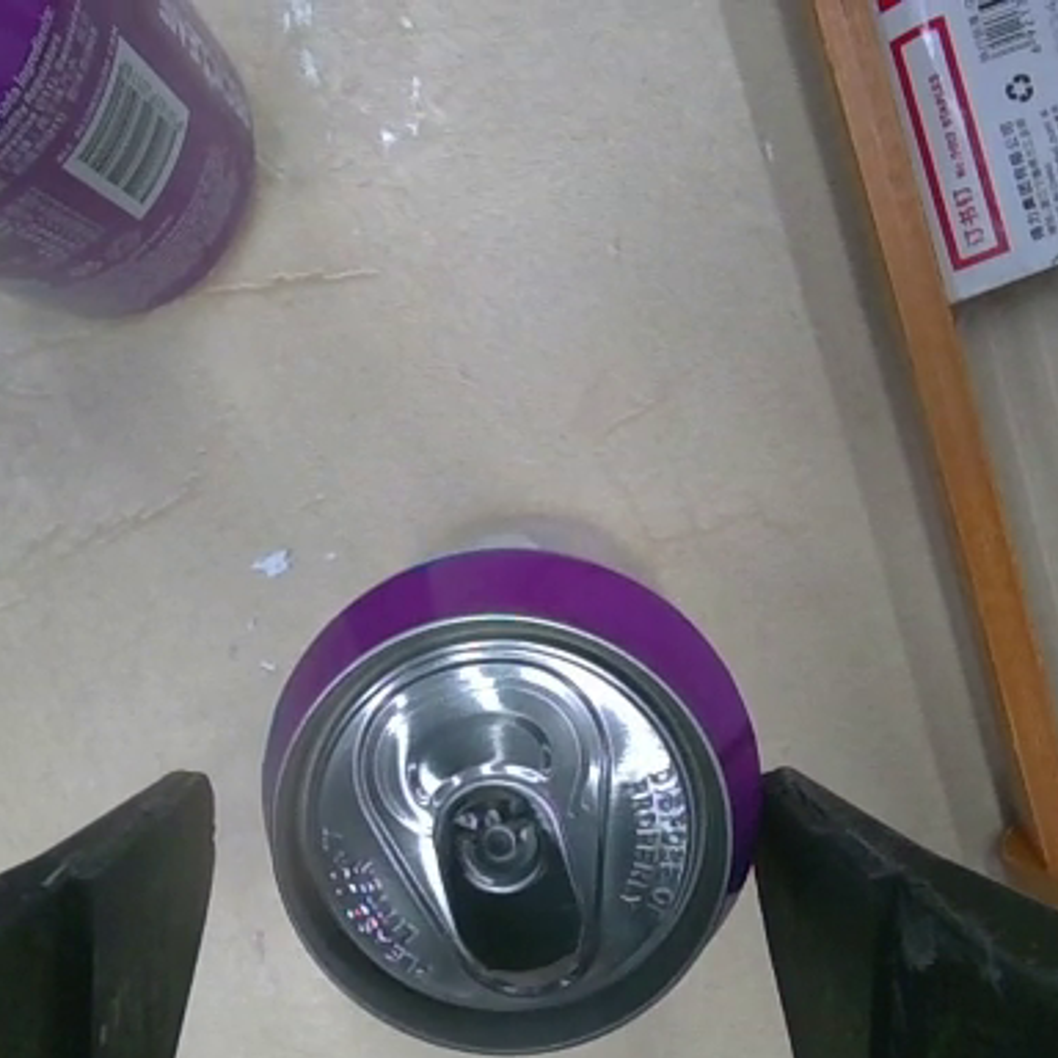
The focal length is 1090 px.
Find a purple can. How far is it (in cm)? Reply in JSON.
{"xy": [511, 764], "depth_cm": 12.6}
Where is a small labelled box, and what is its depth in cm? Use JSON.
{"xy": [1026, 103], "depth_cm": 19.2}
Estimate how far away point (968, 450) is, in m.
0.198
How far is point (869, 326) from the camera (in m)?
0.222
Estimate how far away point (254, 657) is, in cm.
24.2
